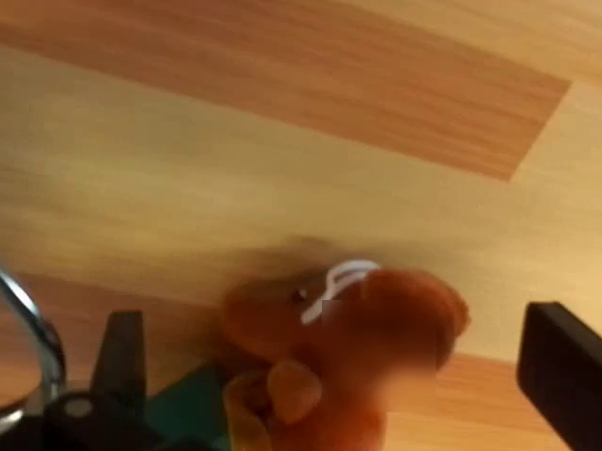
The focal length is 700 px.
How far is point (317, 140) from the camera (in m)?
0.173
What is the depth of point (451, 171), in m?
0.183
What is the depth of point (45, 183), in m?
0.171
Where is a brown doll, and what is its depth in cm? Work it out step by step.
Pixel: (354, 323)
Opposite edges: (224, 400), (452, 348)
Span in pixels = sqrt((452 - 224)^2 + (400 - 348)^2) = 234 px
Physical span ≈ 6.1 cm
Distance = focal length * physical span / span in pixels = 700 * 6.1 / 234 = 18.2 cm
